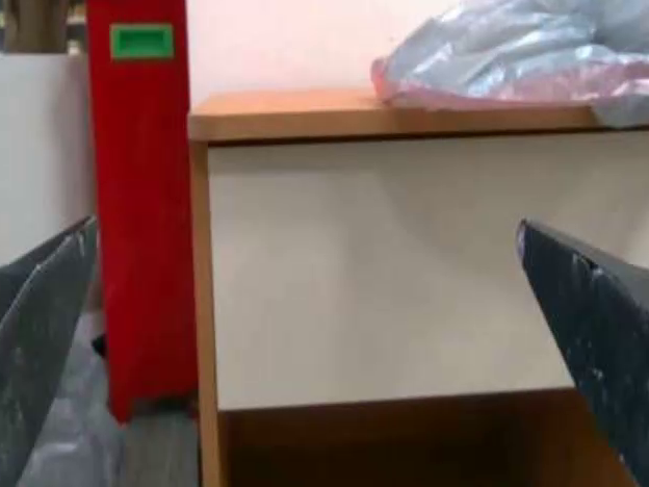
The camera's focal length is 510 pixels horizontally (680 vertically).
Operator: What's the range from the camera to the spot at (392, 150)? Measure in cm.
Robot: 34.2 cm
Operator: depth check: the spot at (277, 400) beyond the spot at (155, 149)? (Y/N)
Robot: N
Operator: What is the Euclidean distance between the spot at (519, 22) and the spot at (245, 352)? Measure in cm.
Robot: 25.3 cm
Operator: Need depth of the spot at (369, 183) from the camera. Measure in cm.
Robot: 34.6 cm
